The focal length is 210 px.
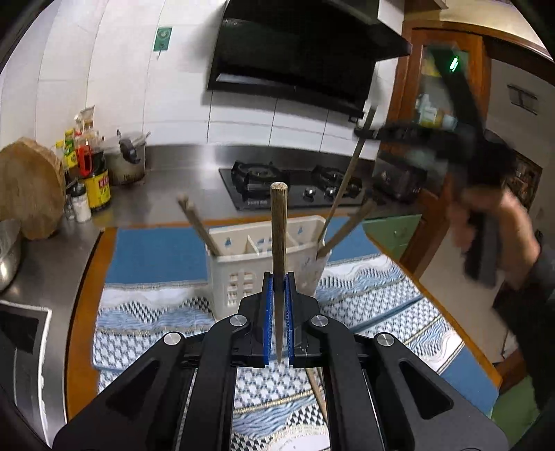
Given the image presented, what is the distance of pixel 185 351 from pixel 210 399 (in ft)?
0.091

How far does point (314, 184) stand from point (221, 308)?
84.7 cm

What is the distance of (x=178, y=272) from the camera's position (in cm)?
37.7

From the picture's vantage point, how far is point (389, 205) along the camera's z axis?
0.996 m

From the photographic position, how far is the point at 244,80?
2.657 feet

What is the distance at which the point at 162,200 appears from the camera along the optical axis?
25.44 inches

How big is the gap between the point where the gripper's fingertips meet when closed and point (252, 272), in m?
0.139

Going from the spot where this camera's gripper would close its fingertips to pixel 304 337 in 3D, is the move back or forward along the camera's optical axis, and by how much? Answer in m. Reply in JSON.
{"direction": "back", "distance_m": 0.056}

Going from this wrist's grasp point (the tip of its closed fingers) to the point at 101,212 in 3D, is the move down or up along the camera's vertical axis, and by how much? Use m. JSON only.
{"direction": "up", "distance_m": 0.073}

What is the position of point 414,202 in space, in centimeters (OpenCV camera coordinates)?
(82.8, -13.7, 112.3)

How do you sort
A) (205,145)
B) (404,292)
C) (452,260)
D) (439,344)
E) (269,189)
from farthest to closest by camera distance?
(452,260) → (205,145) → (269,189) → (404,292) → (439,344)

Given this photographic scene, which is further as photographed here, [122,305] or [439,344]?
[439,344]

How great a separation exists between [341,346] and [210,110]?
3.457ft

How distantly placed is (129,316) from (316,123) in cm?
121.1

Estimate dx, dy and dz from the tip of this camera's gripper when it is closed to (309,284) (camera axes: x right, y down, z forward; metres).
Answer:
(0.051, 0.068, 0.222)

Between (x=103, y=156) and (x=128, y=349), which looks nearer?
(x=128, y=349)

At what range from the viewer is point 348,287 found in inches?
16.50

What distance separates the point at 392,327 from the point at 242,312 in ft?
1.231

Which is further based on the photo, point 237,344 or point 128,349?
point 128,349

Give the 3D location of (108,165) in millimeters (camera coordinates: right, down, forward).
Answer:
(-658, -226, 605)

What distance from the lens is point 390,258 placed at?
0.519m

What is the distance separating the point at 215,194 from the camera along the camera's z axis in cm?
75.3

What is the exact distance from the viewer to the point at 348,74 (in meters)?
0.915

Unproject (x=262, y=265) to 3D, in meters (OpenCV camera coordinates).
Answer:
(-0.021, 0.051, 0.260)

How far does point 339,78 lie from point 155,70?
0.923m

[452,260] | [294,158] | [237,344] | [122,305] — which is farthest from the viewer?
[452,260]

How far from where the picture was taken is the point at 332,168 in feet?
3.720
